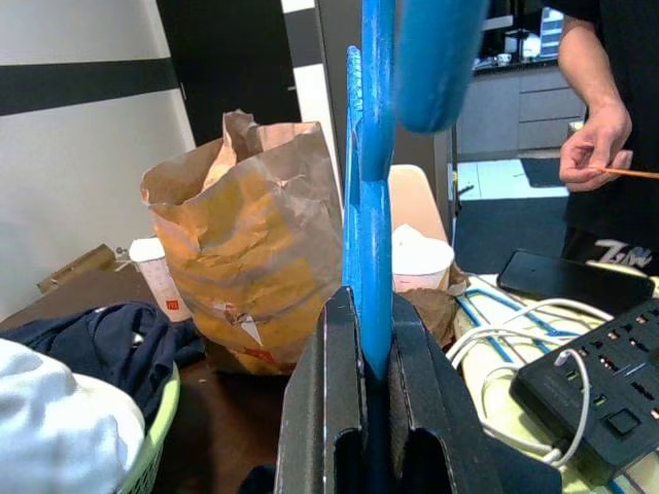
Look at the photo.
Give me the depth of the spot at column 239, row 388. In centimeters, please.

47.7cm

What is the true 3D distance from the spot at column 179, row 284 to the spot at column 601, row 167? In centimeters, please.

51.9cm

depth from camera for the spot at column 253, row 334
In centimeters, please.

41.1cm

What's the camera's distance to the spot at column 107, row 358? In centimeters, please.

39.4cm

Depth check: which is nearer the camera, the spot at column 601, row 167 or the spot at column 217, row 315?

the spot at column 217, row 315

